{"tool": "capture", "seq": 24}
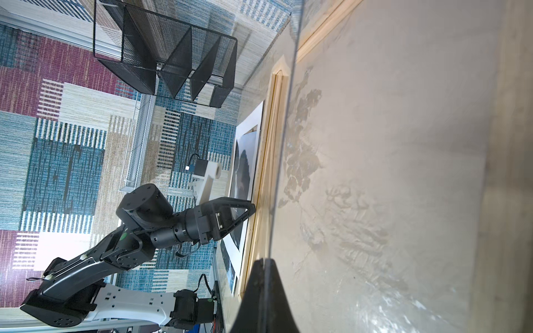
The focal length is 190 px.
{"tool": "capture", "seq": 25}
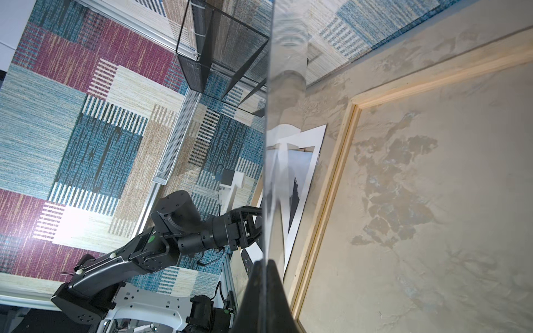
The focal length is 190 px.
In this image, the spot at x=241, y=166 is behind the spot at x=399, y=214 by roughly 65.1 cm.
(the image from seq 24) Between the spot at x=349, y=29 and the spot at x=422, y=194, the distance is 17.6 cm.
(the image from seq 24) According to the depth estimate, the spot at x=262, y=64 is 55.2 cm from the camera.
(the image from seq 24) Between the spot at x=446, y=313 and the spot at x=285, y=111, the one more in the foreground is the spot at x=446, y=313.
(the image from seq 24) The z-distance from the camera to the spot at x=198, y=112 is 86.3 cm.
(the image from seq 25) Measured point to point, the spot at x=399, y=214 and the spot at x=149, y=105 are 87.0 cm apart.
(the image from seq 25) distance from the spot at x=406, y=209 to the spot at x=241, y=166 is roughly 71.7 cm
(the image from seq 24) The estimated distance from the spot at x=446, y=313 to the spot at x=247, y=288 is 10.9 cm.
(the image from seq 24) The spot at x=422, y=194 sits 11.6 cm from the camera.
